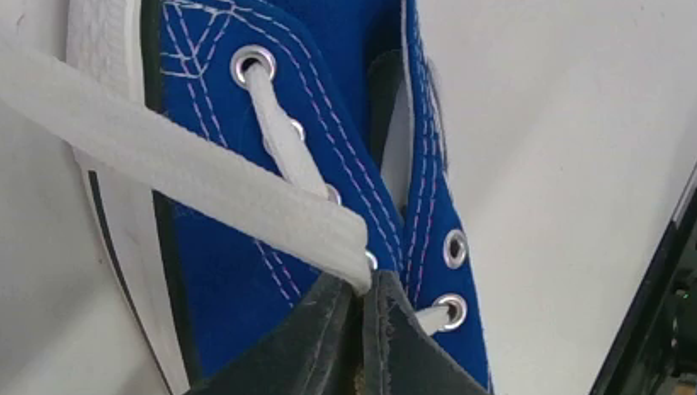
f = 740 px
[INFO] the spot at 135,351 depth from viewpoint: 184 millimeters.
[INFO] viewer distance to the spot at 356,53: 180 millimeters.
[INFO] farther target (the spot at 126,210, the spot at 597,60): The spot at 597,60.
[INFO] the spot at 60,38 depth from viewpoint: 164 millimeters.
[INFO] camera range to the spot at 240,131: 158 millimeters.
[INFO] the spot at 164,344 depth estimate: 172 millimeters.
